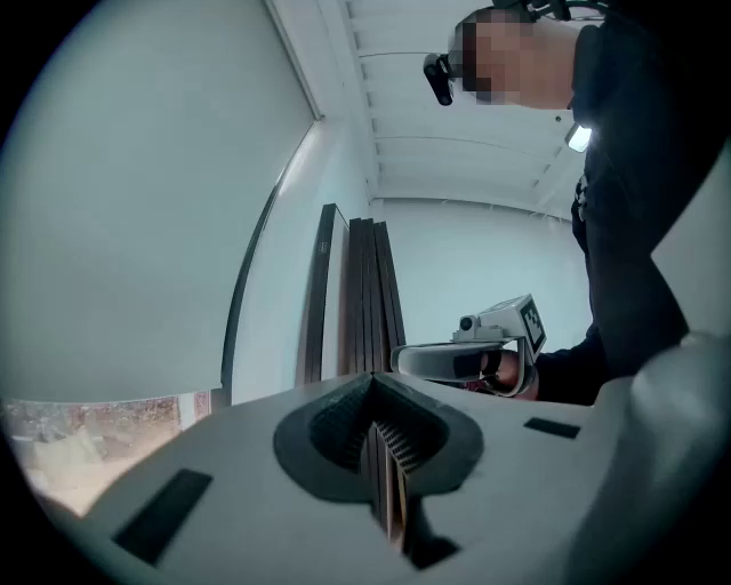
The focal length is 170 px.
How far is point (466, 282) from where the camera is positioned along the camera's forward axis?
58.47 inches

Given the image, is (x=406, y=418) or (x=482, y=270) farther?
(x=482, y=270)

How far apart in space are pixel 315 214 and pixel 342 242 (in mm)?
174

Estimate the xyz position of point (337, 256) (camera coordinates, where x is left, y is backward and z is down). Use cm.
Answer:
(12.7, -73.2, -15.2)

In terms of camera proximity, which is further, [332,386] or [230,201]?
[230,201]

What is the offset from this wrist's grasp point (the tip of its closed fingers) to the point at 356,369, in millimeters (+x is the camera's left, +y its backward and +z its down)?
(47, -531, 254)

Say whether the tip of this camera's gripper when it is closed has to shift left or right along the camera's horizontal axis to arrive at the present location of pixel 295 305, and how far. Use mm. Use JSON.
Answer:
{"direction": "left", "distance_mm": 267}

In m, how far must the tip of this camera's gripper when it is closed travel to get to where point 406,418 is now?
0.038

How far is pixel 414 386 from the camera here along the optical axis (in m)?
0.087

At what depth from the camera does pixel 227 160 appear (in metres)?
0.450

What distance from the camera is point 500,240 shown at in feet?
5.016

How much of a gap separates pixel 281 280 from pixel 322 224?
0.993ft

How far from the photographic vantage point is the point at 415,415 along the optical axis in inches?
2.83

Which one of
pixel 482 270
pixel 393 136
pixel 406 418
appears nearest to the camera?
pixel 406 418

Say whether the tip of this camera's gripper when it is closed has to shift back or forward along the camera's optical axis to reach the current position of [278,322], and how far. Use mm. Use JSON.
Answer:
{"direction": "forward", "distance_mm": 455}

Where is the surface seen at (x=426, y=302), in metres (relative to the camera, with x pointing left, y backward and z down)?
(-0.537, -1.498, 0.097)

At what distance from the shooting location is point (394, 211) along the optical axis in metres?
1.804

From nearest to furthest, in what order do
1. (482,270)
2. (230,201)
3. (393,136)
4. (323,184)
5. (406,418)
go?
1. (406,418)
2. (230,201)
3. (323,184)
4. (393,136)
5. (482,270)

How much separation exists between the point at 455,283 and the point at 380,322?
1.144m

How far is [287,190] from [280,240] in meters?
0.306

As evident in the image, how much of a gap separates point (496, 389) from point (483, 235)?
1936 millimetres

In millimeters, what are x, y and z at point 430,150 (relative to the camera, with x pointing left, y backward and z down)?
(-585, -1280, -1311)

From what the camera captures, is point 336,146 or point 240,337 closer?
point 240,337

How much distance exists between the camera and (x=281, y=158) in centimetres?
72.2

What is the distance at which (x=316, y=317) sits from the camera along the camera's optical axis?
611 millimetres

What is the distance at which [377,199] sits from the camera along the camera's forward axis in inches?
70.99

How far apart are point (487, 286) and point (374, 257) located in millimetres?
1315
